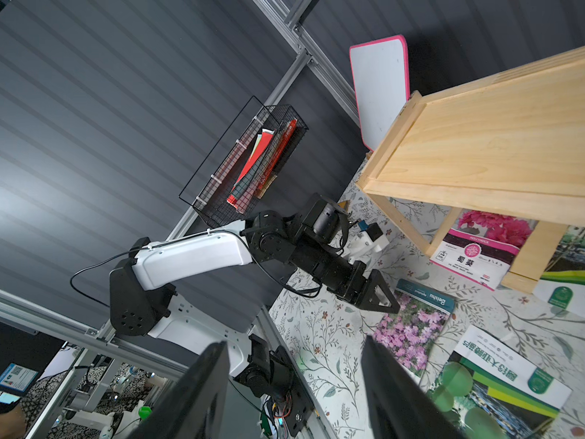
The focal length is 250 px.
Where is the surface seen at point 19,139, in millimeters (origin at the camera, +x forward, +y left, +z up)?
(580, 634, 173)

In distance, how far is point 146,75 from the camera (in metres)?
0.65

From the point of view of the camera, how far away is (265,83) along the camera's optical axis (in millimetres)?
770

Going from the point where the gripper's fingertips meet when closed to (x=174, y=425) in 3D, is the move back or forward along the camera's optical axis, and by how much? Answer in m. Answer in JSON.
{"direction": "back", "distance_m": 0.038}

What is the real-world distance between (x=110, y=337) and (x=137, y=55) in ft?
2.35

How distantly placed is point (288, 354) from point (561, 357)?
0.52m

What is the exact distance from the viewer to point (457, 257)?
41.9cm

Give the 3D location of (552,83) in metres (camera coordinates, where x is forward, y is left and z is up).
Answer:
(0.239, -0.261, 0.127)

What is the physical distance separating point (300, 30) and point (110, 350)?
1033mm

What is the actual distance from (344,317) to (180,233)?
0.51 metres

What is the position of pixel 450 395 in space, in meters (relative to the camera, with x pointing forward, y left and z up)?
(0.344, -0.221, -0.230)

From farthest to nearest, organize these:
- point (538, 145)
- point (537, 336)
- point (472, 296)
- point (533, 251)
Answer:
point (472, 296) > point (533, 251) > point (537, 336) > point (538, 145)

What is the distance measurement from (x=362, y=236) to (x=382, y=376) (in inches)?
15.75

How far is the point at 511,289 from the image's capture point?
358 millimetres

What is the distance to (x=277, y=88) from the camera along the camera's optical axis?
2.523ft

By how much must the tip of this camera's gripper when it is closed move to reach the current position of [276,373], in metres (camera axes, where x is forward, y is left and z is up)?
(0.472, 0.038, -0.278)

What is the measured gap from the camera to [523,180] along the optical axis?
0.21 metres

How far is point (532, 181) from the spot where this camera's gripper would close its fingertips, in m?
0.24

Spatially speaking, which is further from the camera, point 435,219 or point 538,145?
point 435,219

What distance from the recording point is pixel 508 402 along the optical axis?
0.30m

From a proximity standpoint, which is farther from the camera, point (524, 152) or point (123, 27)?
point (123, 27)

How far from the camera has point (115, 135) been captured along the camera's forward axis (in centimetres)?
64.7

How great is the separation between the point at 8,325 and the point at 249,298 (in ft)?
2.10

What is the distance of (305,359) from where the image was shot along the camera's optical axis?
1.963 feet

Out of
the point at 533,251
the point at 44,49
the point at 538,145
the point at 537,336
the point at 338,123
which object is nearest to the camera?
the point at 538,145

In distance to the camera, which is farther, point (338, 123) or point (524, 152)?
point (338, 123)

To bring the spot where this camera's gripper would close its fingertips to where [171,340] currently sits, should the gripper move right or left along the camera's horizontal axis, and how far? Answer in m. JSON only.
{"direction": "left", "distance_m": 0.218}
